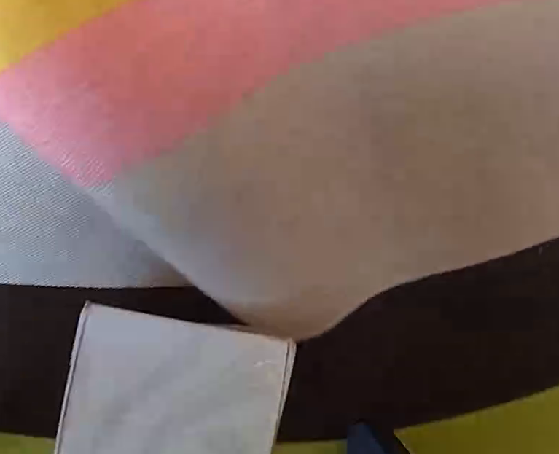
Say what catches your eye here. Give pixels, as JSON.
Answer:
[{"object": "striped cushion", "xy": [318, 76]}, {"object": "small square white box", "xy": [172, 411]}]

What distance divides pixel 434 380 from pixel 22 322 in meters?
0.11

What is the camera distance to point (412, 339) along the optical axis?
11.5 centimetres

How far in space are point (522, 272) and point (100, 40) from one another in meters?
0.13

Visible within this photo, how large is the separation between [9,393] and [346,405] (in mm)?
87

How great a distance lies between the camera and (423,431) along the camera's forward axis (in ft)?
0.35

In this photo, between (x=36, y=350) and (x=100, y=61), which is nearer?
(x=100, y=61)

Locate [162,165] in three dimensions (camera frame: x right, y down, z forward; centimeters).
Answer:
(-2.0, -1.1, 7.6)

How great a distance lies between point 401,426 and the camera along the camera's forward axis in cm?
10.8

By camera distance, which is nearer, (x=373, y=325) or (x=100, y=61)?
(x=100, y=61)

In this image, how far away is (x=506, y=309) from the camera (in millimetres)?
122

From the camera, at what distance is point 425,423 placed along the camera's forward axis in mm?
109

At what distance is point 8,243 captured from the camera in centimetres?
9.4

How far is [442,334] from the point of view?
0.12m

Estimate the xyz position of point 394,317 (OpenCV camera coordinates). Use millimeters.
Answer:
(31, 23, 116)

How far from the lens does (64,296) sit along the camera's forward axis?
0.10 m

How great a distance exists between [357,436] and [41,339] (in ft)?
0.27
